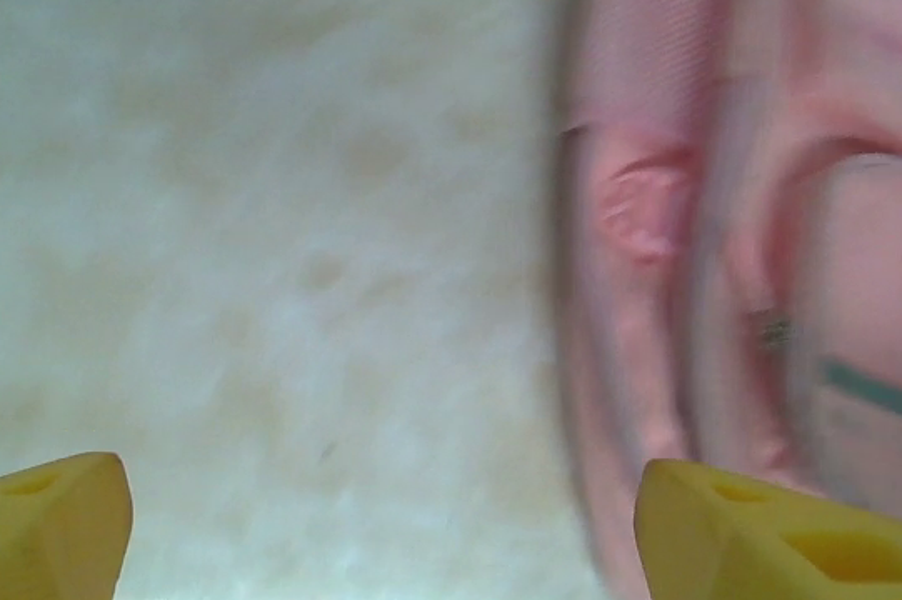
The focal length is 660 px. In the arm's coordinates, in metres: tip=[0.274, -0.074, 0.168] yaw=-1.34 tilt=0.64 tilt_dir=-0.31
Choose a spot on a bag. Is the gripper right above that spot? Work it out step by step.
Bag: at (742, 162)
Where the gripper would land: (228, 379)
Gap right in the picture ≈ 0.180 m
Gap up in the picture ≈ 0.081 m
Picture right, in the arm's axes = (cos(yaw), sin(yaw)) = (cos(-1.34), sin(-1.34)) = (0.229, -0.973)
Picture up, in the arm's axes = (-sin(yaw), cos(yaw)) = (0.973, 0.229)
Move = gap right · picture right + gap up · picture up = 0.180 · (0.229, -0.973) + 0.081 · (0.973, 0.229) = (0.120, -0.157) m
Target = tip + move = (0.274, -0.074) + (0.120, -0.157) = (0.394, -0.231) m
Distance to move = √(0.120² + (-0.157)²) = 0.198 m
Lined up (within 0.02 m)? 0.198 ≥ 0.02, so no
